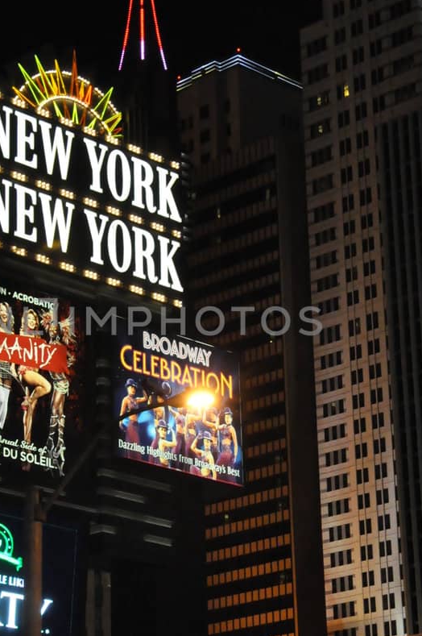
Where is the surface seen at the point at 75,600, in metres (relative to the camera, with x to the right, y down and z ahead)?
(-4.96, 10.34, 62.28)

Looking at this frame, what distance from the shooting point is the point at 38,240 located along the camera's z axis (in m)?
65.0

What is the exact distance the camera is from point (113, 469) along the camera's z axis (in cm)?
6459

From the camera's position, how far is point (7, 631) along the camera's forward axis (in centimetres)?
5825

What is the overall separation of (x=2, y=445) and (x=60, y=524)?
4.29 meters

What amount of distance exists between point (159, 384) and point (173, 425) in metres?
1.81

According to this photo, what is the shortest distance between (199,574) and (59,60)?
21712mm

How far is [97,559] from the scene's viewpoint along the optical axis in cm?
6538

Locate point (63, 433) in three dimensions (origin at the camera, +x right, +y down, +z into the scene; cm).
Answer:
(-543, 423, 6254)

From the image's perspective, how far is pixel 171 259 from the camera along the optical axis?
70.9 meters

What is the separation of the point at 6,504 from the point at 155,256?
1443 centimetres

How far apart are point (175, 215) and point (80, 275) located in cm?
686

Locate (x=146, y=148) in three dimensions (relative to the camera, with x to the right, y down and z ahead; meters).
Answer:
(-2.73, -7.12, 71.76)

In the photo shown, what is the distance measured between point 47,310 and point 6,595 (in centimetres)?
1100

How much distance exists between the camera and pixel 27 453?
201ft

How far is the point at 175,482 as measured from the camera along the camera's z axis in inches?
2609

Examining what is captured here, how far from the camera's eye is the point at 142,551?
2550 inches

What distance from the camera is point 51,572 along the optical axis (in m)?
61.7
